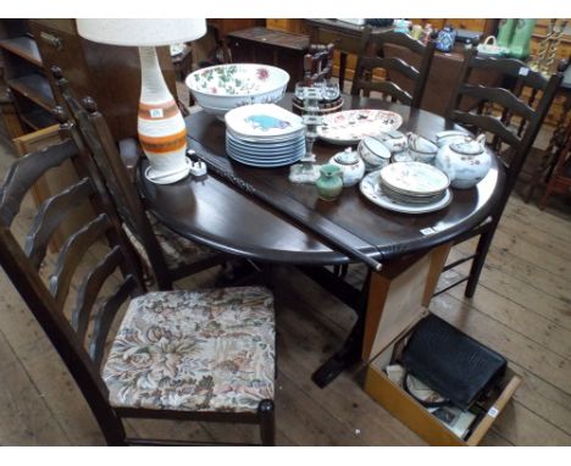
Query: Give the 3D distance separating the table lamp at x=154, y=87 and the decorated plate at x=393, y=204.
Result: about 0.69 m
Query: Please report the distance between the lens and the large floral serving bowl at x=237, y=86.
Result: about 1.93 m
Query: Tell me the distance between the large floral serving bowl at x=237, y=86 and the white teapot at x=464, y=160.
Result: about 0.84 m
